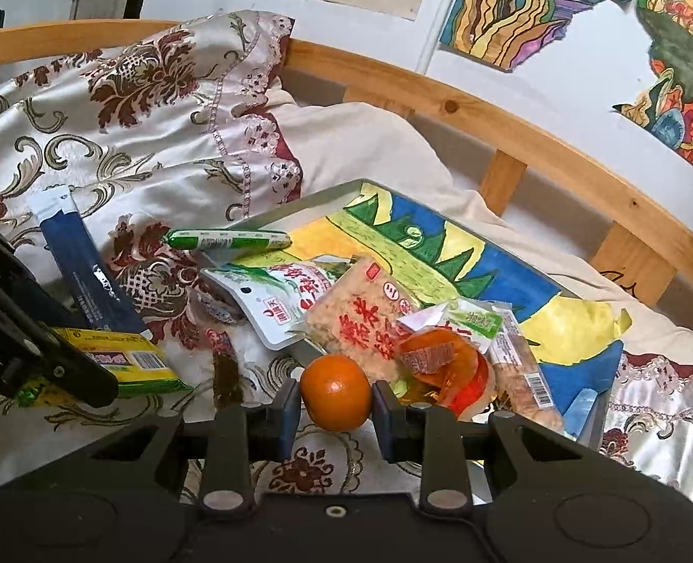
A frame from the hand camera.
the green sausage stick at (225,240) camera depth = 31.6 cm.
lens-to-surface at (191,17) distance = 78.5 cm.
true distance the green sausage stick at (225,240) to the surface at (404,2) = 52.5 cm.
the surface at (267,237) observed depth = 35.8 cm.
the surface at (146,369) z distance from camera = 18.2 cm.
proximity winner the surface at (140,409) vs the surface at (437,204) = The surface at (140,409).
the surface at (404,2) camera range = 51.8 cm.
sensor-to-surface at (577,160) distance = 41.5 cm.
